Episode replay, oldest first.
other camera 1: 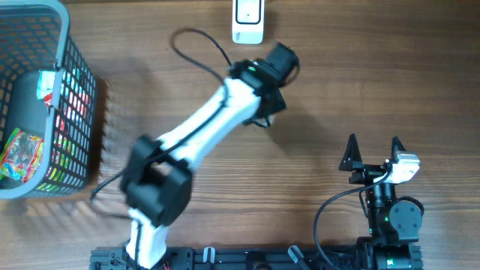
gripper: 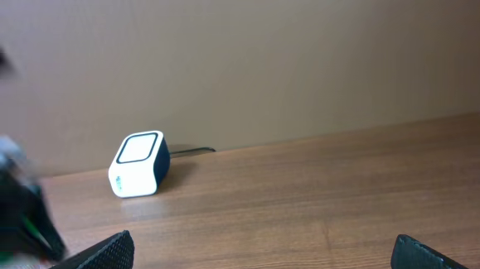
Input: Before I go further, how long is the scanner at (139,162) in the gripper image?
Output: 145 millimeters
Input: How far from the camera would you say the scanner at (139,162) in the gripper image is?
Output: 496 millimeters
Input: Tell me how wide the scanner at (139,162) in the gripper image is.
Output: 100 millimeters
